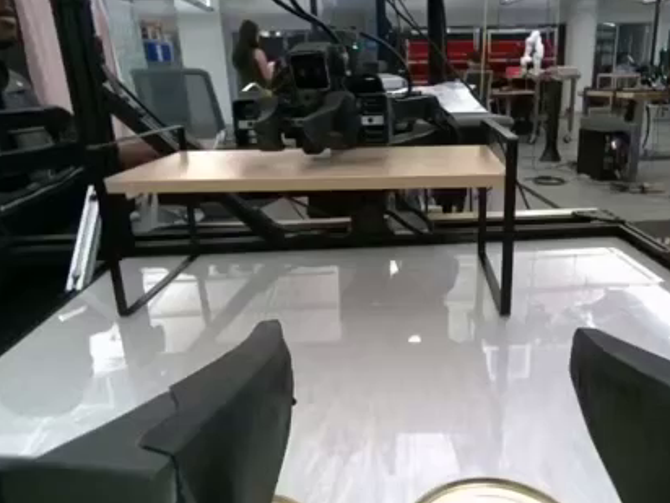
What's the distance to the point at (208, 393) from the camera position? 7.5 cm
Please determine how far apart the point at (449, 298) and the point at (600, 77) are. 401.9 cm
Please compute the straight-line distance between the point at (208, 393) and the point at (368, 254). 66.3 cm
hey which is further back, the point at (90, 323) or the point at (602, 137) The point at (602, 137)
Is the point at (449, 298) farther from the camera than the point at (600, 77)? No
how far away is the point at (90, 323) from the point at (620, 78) 428.9 cm
